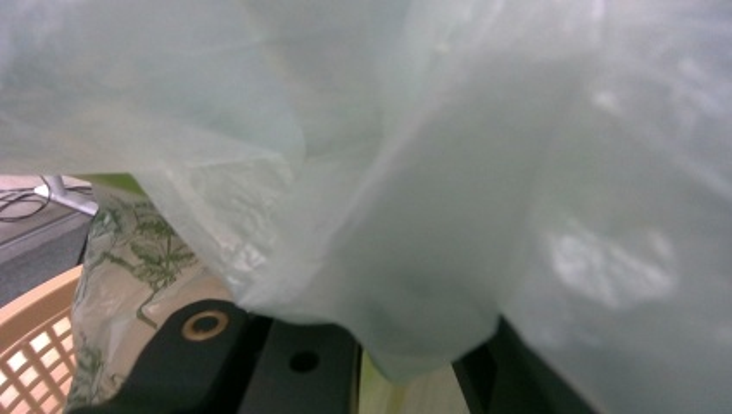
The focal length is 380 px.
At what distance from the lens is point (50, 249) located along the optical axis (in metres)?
1.530

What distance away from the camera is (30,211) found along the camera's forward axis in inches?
68.04

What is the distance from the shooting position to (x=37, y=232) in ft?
5.306
